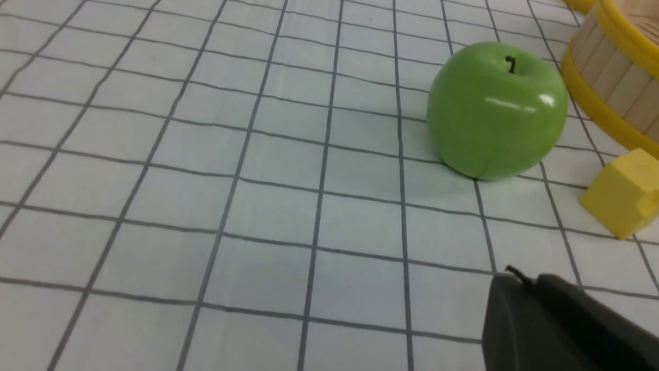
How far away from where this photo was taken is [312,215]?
0.26 meters

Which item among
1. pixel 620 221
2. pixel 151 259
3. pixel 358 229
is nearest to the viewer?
pixel 151 259

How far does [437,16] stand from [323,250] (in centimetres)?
30.3

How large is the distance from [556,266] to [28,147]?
0.955 ft

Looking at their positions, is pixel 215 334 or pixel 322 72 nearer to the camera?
pixel 215 334

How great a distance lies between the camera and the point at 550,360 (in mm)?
83

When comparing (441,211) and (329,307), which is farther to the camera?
(441,211)

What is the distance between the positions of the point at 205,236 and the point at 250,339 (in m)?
0.06

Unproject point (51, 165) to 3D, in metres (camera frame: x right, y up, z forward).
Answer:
(-0.144, 0.011, 0.259)

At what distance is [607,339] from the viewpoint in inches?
3.48

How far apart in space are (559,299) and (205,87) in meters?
0.27

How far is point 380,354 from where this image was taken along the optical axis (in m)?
0.21

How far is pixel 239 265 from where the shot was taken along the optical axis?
234mm

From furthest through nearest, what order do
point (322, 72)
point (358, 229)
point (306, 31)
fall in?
point (306, 31)
point (322, 72)
point (358, 229)

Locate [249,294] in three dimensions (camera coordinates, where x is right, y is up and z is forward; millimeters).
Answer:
(-37, -50, 224)

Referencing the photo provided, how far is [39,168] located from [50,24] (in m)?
0.15

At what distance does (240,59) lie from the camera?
356mm

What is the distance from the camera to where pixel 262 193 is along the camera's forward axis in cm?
26.8

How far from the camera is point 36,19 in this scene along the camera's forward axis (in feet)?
1.15

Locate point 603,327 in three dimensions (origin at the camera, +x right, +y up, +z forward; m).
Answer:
(0.051, -0.027, 0.092)

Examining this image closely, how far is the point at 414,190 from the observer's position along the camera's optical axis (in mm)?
290

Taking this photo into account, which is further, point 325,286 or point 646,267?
point 646,267

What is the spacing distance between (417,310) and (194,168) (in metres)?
0.14
